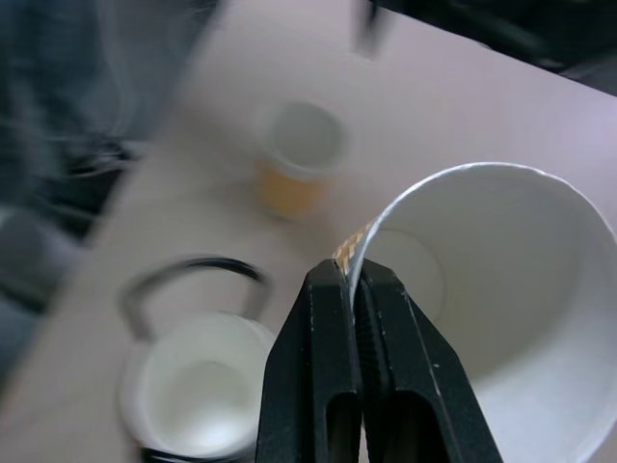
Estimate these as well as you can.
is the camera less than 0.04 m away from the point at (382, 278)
No
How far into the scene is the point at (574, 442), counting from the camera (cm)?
About 9.5 cm
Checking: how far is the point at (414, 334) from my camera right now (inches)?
About 2.6 in
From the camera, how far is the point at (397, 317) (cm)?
About 6.8 cm
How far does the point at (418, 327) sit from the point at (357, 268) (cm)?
About 1.7 cm
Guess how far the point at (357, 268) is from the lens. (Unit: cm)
About 7.8 cm
